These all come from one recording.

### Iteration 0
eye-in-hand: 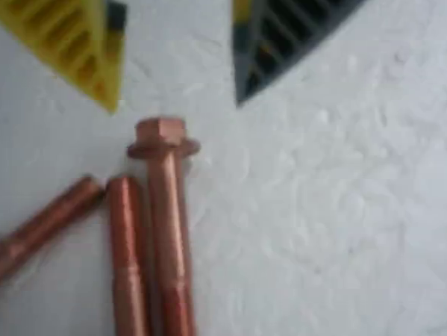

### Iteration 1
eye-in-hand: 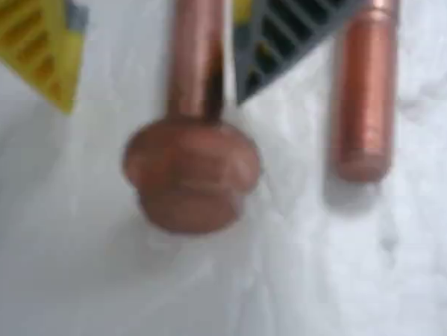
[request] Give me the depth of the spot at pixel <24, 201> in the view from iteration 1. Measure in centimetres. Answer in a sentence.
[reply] The camera sees the spot at pixel <24, 201> in the view from iteration 1 at a depth of 12.4 cm.
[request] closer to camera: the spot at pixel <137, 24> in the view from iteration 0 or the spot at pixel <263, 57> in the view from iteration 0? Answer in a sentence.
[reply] Comparing the spot at pixel <137, 24> in the view from iteration 0 and the spot at pixel <263, 57> in the view from iteration 0, the smaller distance from the camera belongs to the spot at pixel <263, 57> in the view from iteration 0.
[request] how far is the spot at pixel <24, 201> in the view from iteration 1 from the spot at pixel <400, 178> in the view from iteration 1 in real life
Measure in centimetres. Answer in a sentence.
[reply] The 3D distance between the spot at pixel <400, 178> in the view from iteration 1 and the spot at pixel <24, 201> in the view from iteration 1 comes to 13.9 cm.
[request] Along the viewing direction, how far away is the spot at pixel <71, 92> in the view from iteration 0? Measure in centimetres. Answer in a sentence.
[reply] In camera coordinates, the spot at pixel <71, 92> in the view from iteration 0 has a depth of 18.5 cm.
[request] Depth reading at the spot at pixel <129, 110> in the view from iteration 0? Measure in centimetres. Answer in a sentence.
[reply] From the lens, the spot at pixel <129, 110> in the view from iteration 0 is about 18.9 cm away.
